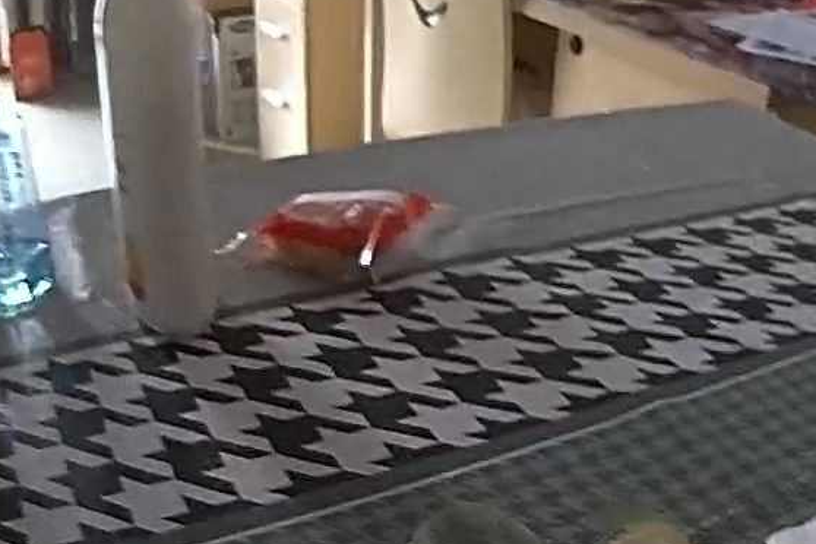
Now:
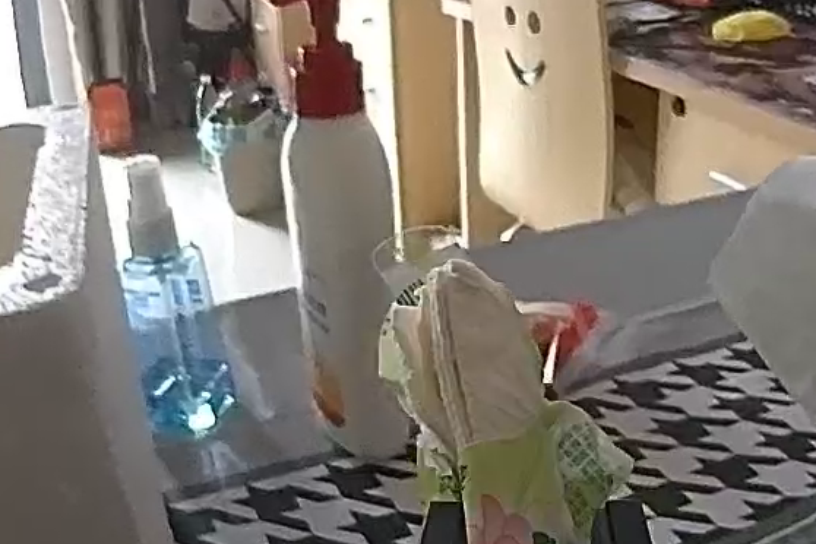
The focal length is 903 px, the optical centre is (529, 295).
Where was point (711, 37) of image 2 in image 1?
out of view
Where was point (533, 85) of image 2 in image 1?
[434, 24]
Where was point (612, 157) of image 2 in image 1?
[509, 95]
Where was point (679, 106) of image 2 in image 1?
[576, 44]
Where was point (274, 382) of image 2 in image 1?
[95, 266]
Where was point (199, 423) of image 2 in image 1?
[14, 300]
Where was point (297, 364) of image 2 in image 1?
[115, 246]
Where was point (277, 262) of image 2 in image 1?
hidden
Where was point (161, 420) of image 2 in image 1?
out of view
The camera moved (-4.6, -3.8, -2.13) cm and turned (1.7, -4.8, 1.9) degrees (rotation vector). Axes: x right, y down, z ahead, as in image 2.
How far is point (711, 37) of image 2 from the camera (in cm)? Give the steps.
In image 1: out of view, so can't triangulate
Depth ~ 115.5 cm
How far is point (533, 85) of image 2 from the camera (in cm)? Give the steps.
In image 1: (434, 24)
Lens distortion: too large to triangulate
Depth ~ 123.9 cm
